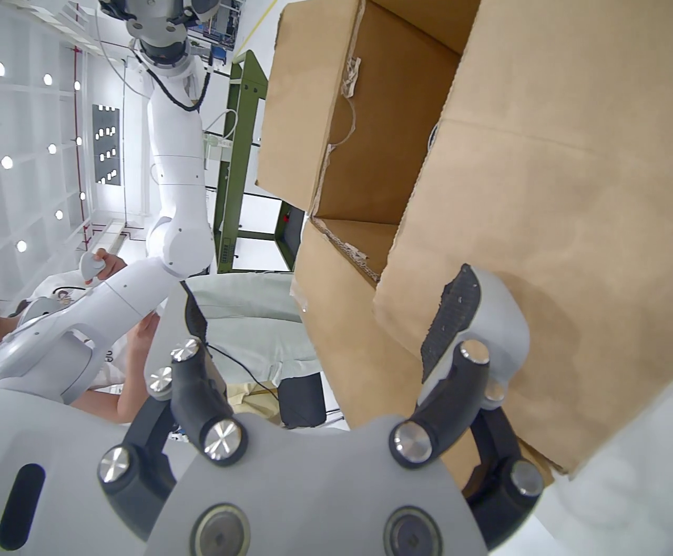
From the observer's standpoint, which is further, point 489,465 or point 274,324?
point 274,324

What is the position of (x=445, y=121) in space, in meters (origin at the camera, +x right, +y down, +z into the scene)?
(0.070, -0.085, 0.141)

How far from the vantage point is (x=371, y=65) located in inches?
9.96

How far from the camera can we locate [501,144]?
11.4 centimetres

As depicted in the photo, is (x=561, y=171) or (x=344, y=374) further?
(x=344, y=374)

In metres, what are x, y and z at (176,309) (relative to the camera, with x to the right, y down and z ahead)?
(-0.061, 0.017, 0.102)

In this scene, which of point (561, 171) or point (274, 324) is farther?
point (274, 324)

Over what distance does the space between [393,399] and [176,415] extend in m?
0.158

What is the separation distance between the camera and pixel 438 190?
145 millimetres

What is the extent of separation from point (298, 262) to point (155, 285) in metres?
0.281

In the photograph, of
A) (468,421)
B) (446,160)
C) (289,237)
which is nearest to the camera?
(468,421)

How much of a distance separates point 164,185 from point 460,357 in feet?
1.685

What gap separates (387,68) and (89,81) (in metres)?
7.512

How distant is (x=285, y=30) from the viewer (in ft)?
0.939

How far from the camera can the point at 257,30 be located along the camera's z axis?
336.1 centimetres

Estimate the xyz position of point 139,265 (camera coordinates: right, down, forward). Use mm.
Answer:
(-326, -4, 432)

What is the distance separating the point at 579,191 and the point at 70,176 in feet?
26.117

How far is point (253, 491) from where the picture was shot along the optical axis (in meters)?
0.048

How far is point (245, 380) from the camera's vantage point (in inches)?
27.14

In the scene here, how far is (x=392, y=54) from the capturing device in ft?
0.837

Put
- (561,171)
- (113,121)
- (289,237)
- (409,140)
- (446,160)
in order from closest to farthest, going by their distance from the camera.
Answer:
(561,171), (446,160), (409,140), (289,237), (113,121)

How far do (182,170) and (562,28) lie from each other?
0.492 meters

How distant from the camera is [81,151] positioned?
514.0 cm
